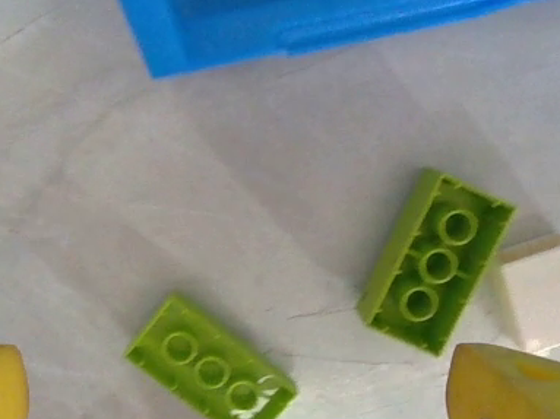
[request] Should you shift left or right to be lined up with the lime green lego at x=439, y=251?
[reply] Aligning the TCP with the lime green lego at x=439, y=251 requires a shift to the right.
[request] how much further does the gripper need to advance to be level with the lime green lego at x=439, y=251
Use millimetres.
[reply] The lime green lego at x=439, y=251 lies ahead of the gripper tips, along the gripper axis, by 107 mm.
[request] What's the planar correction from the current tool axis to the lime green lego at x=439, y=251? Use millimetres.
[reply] In the end effector's frame, pointing the fingers straight at the lime green lego at x=439, y=251 calls for a shift of 76 mm right and 51 mm down.
